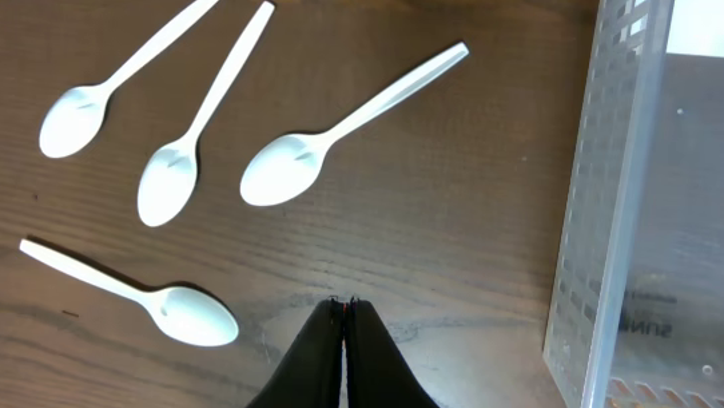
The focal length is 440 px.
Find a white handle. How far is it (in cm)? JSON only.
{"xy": [434, 67], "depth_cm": 26.6}
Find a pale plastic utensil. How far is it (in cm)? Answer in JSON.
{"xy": [283, 169], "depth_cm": 27.9}
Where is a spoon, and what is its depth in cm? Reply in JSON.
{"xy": [75, 115], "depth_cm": 29.8}
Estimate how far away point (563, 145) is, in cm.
25.9
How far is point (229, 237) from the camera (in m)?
0.288
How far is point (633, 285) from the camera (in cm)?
25.5
